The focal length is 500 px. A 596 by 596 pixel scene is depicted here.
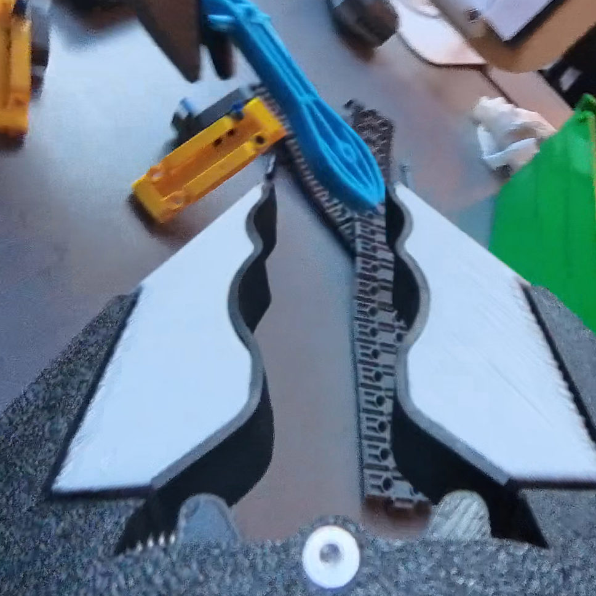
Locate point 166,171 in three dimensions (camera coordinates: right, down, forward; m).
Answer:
(-0.060, -0.061, 0.230)

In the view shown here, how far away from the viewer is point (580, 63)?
167.3 cm

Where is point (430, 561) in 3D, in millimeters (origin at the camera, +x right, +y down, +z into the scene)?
(14, 27, 54)

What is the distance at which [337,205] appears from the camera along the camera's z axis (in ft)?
0.953

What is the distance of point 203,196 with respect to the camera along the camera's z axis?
23.5cm

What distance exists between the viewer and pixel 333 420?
23.2cm

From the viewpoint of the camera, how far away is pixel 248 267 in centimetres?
10.2

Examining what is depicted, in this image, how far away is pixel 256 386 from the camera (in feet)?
0.255

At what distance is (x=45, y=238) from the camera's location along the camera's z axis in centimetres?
20.6

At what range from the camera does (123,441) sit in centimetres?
7.2

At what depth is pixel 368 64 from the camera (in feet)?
1.339

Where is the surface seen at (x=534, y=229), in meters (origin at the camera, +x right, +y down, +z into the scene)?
(0.153, -0.046, 0.303)
